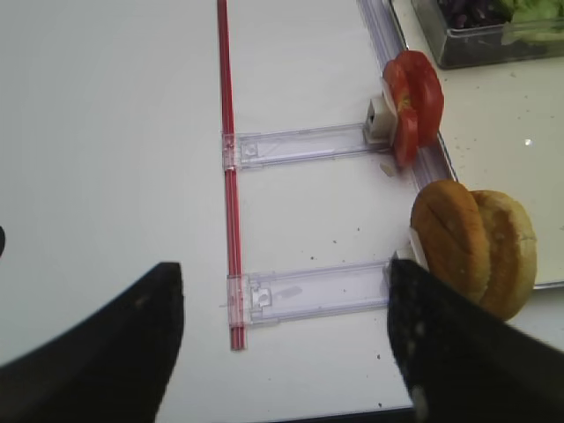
How far ahead of the fingertips is the thin red strip seen at (227, 176), measured along the gripper's pointing direction? Answer in inches.
=> The thin red strip seen at (227, 176) lies ahead of the gripper tips, along the gripper axis, by 10.4 inches.
Tell me if the tool tip is pointed at the thin red strip seen at (227, 176) with no more than 1.4 inches of miss. Answer yes or no.
=> No.
